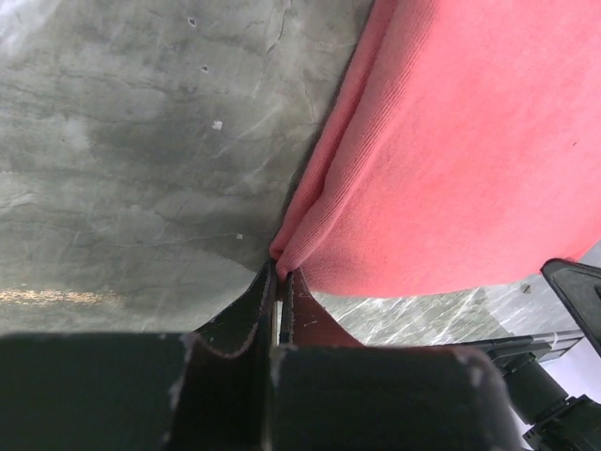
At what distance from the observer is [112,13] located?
0.249ft

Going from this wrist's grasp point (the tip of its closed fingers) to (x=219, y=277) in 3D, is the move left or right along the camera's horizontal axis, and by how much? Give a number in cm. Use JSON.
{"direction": "left", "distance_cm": 2.5}

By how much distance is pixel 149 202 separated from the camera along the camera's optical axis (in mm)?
108

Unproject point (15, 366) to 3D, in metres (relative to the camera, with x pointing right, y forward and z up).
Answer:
(-0.025, 0.032, -0.012)

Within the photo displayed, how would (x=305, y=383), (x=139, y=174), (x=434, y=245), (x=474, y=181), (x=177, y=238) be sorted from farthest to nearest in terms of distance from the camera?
(x=434, y=245)
(x=474, y=181)
(x=177, y=238)
(x=139, y=174)
(x=305, y=383)

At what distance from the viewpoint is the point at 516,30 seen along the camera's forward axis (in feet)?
0.383

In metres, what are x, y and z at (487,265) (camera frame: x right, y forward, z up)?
(0.119, 0.230, -0.024)

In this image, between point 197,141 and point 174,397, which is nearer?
point 174,397

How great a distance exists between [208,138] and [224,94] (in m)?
0.013

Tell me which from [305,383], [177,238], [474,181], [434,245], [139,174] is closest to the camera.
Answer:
[305,383]

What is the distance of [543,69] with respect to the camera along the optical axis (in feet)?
0.436

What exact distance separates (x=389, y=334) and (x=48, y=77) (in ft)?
0.769

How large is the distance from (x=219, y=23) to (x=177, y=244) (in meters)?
0.069

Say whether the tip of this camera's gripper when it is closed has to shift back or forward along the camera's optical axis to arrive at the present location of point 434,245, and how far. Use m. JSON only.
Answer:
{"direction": "forward", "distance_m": 0.037}

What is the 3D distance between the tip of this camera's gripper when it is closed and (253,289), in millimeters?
39

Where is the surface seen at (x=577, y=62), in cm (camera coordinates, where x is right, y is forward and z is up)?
(10.6, 13.8, 6.3)

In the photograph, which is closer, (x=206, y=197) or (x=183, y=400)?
(x=183, y=400)

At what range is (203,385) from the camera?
0.042 m

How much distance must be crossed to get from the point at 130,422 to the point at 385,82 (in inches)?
4.08

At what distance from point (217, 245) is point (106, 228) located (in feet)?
0.121

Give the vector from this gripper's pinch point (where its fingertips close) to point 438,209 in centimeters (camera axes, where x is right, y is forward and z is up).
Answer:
(6.9, 1.7, 2.6)

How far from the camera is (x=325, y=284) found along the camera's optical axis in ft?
0.541

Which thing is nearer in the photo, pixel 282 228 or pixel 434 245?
pixel 282 228

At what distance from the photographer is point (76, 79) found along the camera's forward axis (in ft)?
0.265

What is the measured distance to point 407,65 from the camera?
103mm

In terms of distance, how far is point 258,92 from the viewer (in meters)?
0.101

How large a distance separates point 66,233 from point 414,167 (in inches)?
4.70
